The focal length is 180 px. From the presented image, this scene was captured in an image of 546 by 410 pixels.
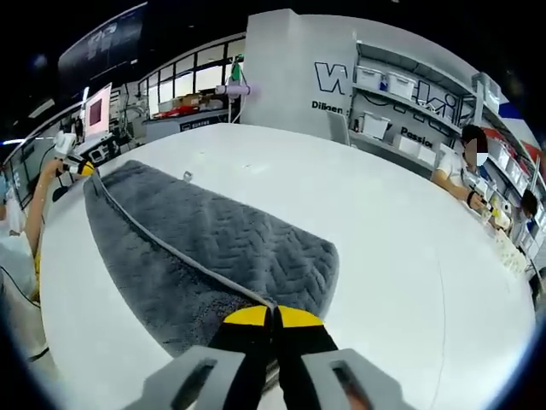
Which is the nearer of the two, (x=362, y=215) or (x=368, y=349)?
(x=368, y=349)

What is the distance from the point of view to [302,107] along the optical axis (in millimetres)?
2186

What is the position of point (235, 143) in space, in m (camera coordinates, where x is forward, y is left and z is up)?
(0.631, 0.143, 0.294)

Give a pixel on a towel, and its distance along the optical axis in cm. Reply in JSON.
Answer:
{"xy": [213, 239], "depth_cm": 23.0}

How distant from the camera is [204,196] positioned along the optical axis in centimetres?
31.5

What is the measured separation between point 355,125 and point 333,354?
231.3 cm

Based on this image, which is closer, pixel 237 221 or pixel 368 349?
pixel 368 349

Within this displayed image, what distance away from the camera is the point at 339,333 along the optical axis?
15.2cm

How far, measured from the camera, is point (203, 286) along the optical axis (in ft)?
0.567

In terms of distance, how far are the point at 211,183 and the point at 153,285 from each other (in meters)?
0.261

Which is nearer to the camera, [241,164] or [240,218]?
[240,218]

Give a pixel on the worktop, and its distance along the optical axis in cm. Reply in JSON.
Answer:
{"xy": [401, 248], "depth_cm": 25.3}

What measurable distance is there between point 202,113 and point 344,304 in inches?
102.72

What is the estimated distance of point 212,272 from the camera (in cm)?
18.5

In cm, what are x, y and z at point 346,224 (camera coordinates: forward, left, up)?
(29.3, -12.7, -0.5)

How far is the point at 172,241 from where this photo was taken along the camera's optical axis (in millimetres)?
221

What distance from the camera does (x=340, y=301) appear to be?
18.2cm

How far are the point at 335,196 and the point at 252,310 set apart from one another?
321mm

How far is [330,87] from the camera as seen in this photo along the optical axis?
185.9cm
